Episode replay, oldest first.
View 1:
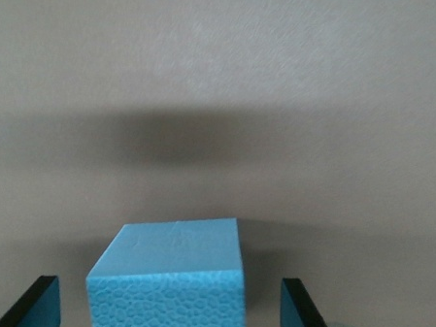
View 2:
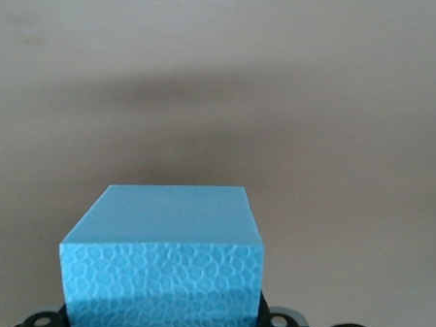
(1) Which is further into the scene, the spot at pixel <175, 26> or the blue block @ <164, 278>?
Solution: the spot at pixel <175, 26>
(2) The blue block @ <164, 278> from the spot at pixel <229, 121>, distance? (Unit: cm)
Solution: 26.7 centimetres
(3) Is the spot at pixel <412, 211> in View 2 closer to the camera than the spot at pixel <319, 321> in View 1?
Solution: no
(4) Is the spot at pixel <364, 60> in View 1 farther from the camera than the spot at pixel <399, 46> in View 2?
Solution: no
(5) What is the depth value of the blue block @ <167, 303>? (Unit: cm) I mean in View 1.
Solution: 13.7 centimetres
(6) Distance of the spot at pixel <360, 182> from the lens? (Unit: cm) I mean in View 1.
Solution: 18.6 centimetres
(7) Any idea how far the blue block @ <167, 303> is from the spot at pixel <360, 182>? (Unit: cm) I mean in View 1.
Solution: 10.8 centimetres
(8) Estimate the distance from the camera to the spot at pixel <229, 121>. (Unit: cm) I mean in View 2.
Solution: 36.8 centimetres
